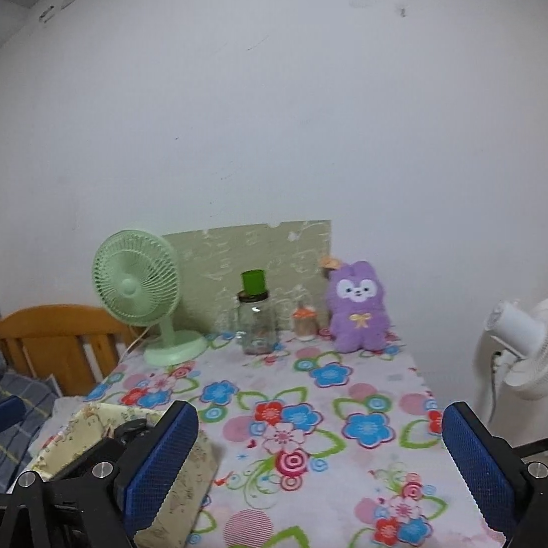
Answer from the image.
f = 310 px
Operator: Rotate the picture so its right edge becomes the top. Is the white fan now above or below the purple plush toy?
A) below
B) above
Robot: B
Operator: In an upside-down mirrored copy of this picture, flipped only top to bottom, which half holds the white fan: right or left?
A) left
B) right
Robot: B
Operator: To retreat from the purple plush toy, should a gripper at the image's centre head right or left in the picture?
A) left
B) right
Robot: A
